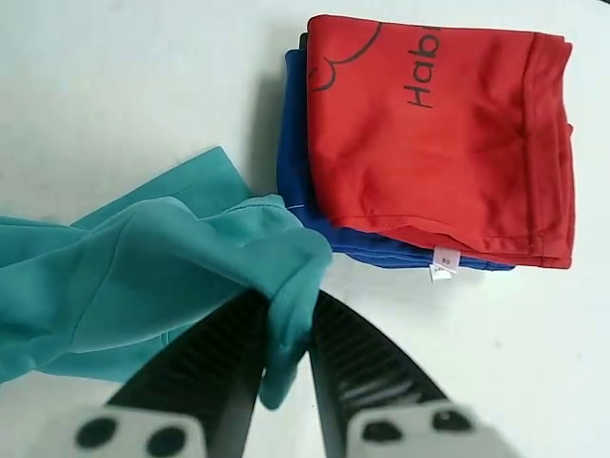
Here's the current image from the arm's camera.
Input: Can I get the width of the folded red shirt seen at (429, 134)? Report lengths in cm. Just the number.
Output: 15.4
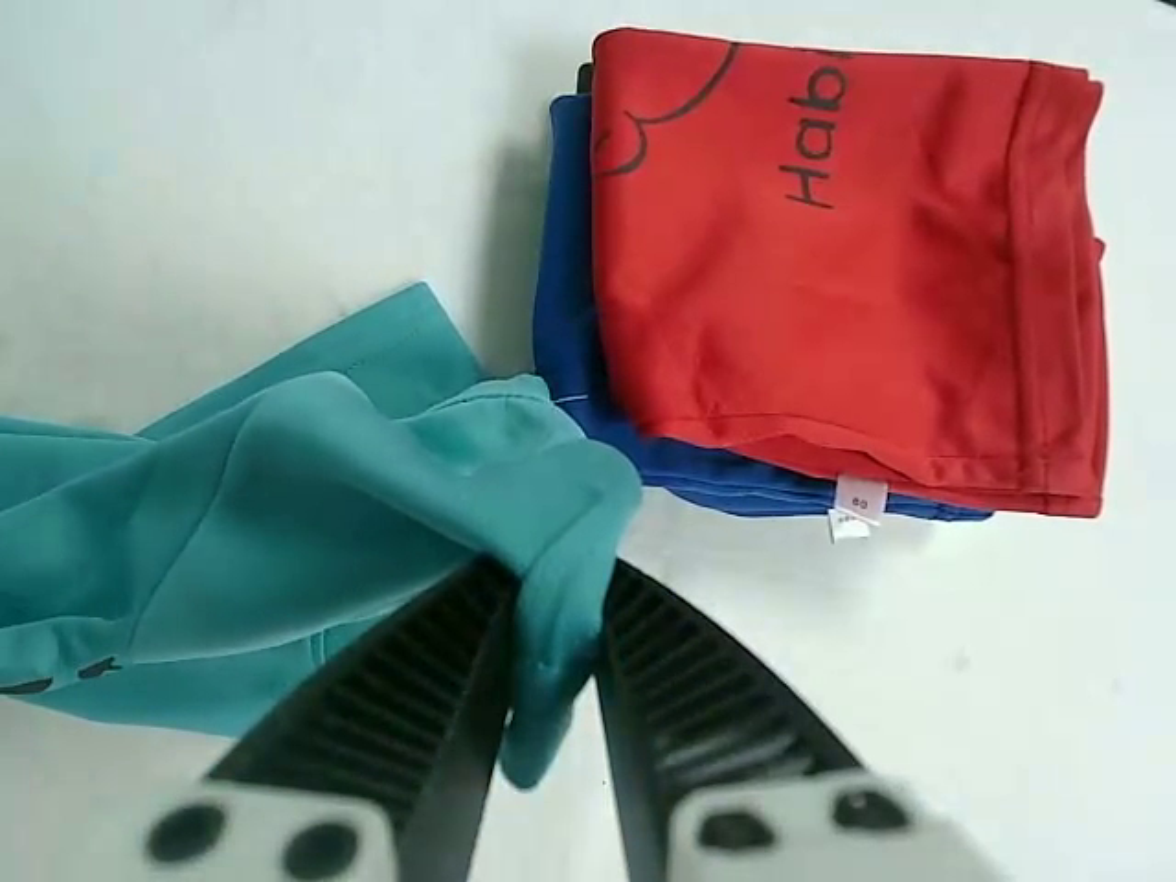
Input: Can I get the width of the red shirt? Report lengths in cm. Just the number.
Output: 15.4
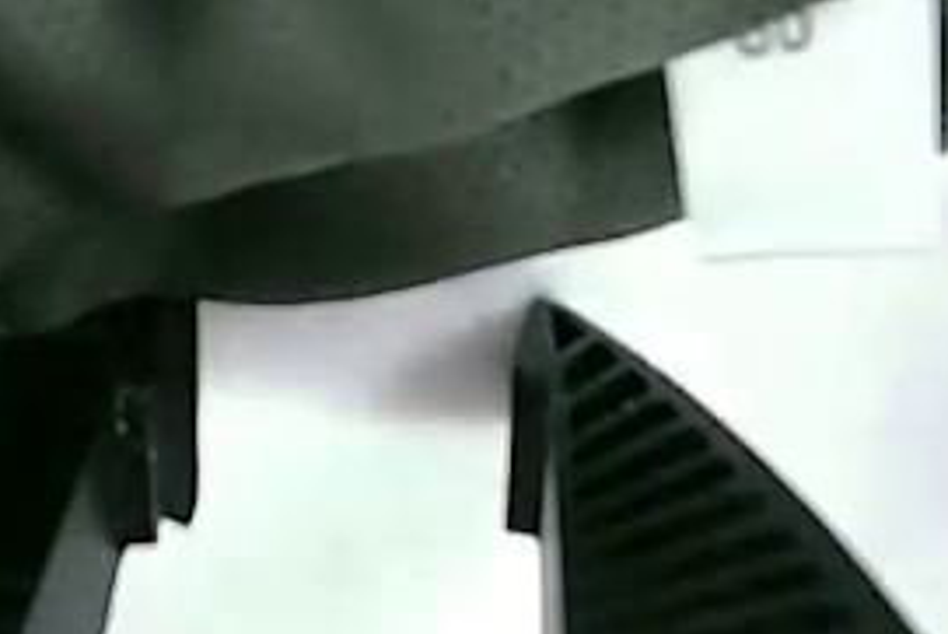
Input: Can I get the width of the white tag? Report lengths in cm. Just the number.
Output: 1.8
